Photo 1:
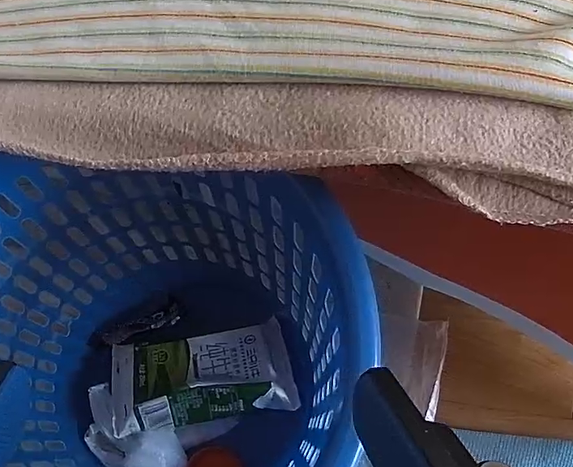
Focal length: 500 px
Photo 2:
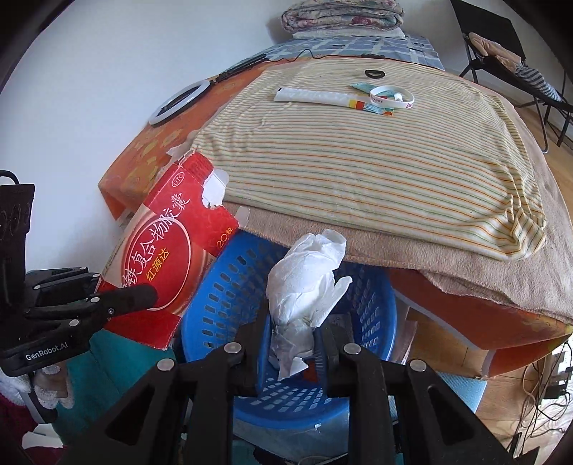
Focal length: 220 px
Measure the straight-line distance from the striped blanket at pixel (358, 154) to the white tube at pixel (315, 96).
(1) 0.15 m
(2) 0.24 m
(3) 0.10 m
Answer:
1
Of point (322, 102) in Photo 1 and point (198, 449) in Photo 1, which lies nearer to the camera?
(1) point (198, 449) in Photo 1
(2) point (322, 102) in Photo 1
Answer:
2
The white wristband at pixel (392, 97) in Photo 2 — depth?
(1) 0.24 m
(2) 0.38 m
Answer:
1
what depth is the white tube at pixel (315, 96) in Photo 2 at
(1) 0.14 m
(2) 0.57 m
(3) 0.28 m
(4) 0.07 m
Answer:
3
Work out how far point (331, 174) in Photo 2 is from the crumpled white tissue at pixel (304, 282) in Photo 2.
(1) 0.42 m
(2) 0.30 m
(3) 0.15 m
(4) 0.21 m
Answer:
3
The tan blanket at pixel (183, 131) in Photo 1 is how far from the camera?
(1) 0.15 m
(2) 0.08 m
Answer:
1
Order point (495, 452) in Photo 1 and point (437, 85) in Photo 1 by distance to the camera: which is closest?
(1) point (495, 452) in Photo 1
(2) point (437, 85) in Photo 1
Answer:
2
